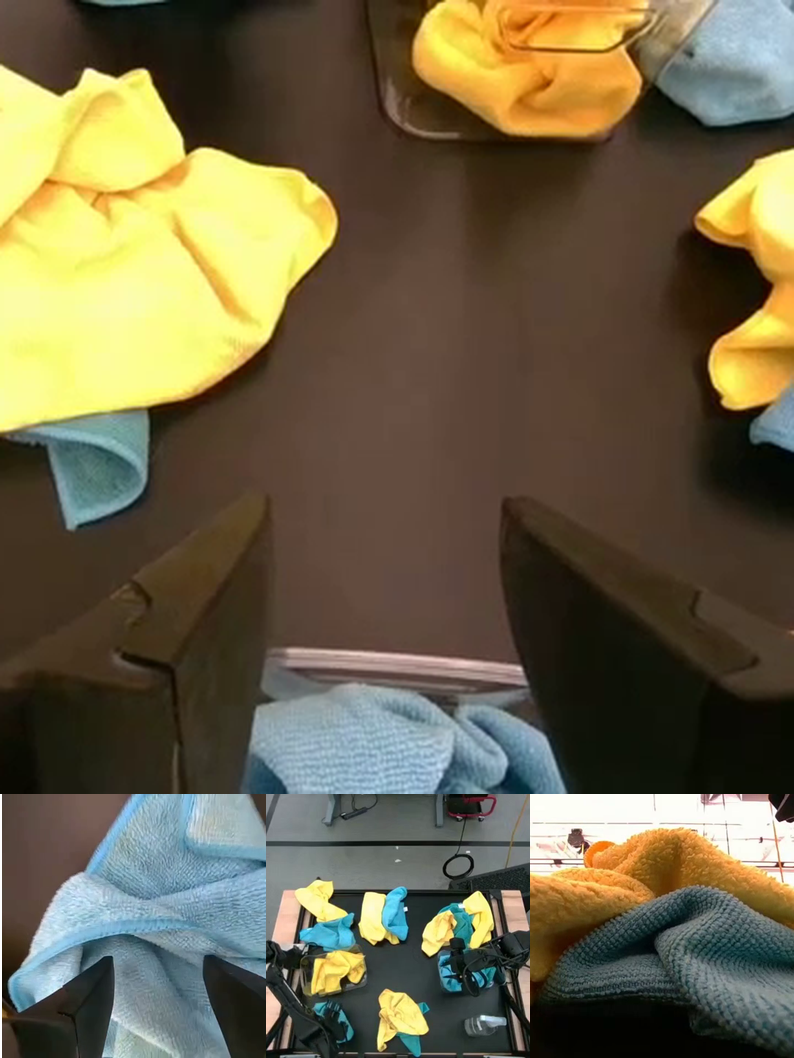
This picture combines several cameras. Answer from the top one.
How far is the blue towel at (367, 746) from the end of the gripper fingers? Spell it out.
Twelve centimetres
